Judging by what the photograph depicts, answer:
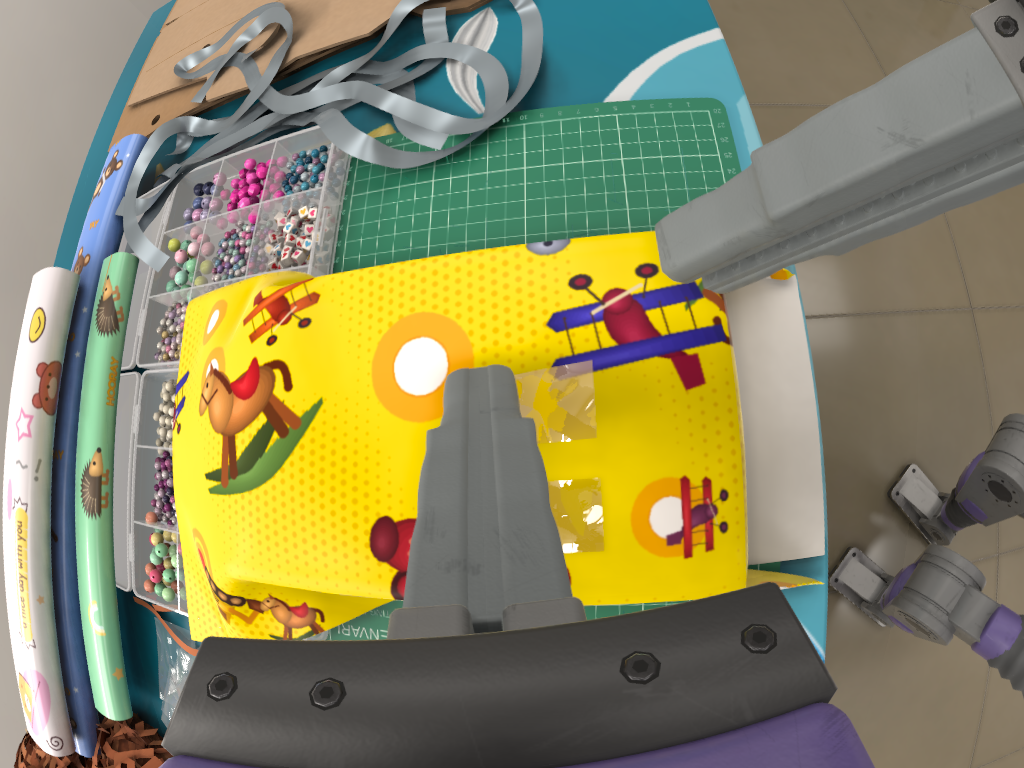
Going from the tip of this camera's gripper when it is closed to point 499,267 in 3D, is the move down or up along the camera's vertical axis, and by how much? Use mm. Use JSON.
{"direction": "up", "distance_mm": 45}

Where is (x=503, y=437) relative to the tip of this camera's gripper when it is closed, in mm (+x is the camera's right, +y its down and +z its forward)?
(8, 11, -46)

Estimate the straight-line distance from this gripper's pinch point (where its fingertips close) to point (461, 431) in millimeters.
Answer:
43

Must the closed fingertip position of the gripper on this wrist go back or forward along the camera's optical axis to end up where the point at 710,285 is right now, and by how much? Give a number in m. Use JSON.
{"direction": "back", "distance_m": 0.030}

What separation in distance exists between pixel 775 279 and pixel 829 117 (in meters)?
0.141

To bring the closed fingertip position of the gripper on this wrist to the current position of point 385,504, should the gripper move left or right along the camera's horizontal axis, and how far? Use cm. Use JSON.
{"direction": "left", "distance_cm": 3.6}

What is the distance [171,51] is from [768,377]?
22.26 inches

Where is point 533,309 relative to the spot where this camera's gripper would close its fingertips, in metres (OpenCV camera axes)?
(0.017, -0.028, 0.013)

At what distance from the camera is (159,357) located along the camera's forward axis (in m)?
0.278

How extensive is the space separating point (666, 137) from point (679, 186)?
3.1 cm

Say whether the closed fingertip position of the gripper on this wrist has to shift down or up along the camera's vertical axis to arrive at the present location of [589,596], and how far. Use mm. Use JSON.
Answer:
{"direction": "down", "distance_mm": 67}

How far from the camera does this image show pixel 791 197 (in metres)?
0.092

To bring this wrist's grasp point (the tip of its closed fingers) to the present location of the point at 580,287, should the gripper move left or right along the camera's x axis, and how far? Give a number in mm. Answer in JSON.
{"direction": "right", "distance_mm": 34}

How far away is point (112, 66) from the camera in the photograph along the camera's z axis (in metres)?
1.170

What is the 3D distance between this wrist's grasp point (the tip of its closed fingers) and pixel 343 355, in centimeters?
6.4

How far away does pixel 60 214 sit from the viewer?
1.077 meters

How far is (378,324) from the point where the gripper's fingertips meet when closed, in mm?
56

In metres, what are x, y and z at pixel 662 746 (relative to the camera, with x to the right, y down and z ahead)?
(0.015, 0.037, 0.043)

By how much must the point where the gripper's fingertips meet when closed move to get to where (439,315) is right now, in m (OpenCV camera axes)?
(-0.017, -0.027, 0.021)

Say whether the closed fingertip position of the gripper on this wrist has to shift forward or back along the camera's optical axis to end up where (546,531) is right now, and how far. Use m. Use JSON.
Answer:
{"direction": "back", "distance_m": 0.078}
